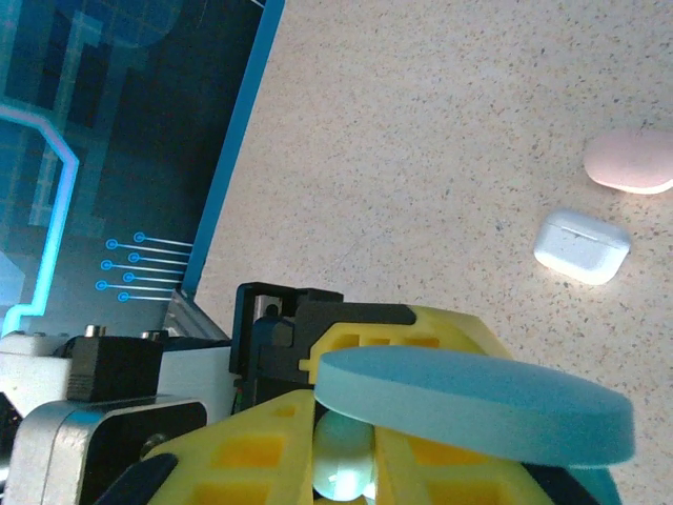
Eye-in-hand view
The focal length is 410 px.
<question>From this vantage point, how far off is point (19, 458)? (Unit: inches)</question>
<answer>3.5</answer>
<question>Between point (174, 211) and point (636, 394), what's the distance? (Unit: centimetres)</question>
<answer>67.7</answer>
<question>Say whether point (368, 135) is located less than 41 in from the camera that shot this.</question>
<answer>yes</answer>
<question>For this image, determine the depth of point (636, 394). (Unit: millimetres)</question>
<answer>277</answer>
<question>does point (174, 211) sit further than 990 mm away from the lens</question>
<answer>no</answer>
